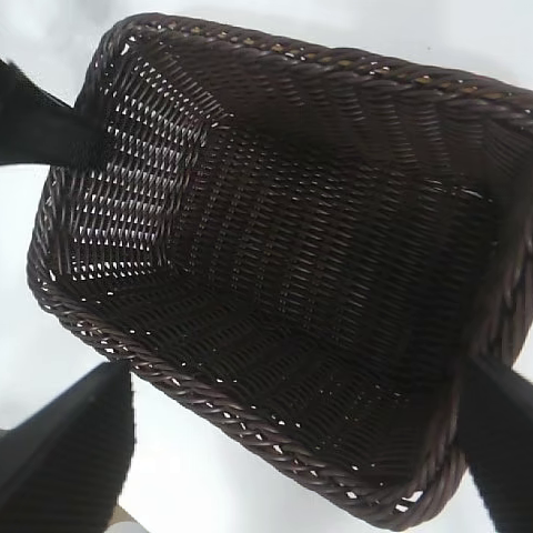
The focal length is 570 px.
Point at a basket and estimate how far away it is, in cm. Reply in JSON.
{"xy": [310, 227], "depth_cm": 37.3}
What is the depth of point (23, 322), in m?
0.503
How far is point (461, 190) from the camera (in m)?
0.337
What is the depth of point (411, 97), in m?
0.260
